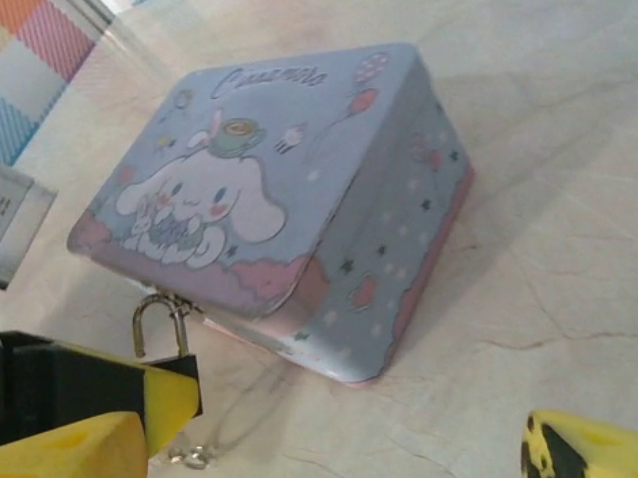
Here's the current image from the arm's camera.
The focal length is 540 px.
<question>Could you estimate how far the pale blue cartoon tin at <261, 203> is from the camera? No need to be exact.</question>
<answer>About 212 mm.</answer>
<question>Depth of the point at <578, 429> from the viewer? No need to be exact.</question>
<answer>About 80 mm.</answer>
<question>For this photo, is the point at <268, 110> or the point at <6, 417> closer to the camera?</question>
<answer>The point at <6, 417>.</answer>
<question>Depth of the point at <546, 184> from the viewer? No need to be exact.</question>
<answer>About 234 mm.</answer>
